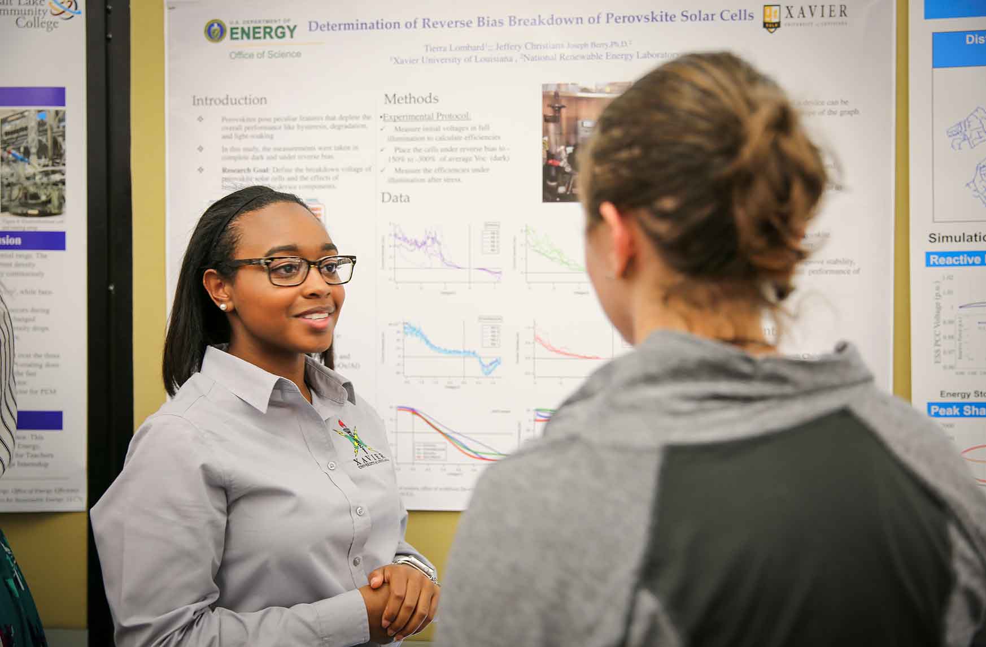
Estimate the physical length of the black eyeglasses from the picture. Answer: The actual length of the black eyeglasses is close to 13.6 centimeters.
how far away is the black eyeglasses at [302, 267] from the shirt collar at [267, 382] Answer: The black eyeglasses at [302, 267] lies at a distance from the shirt collar at [267, 382] of about 13.3 centimeters.
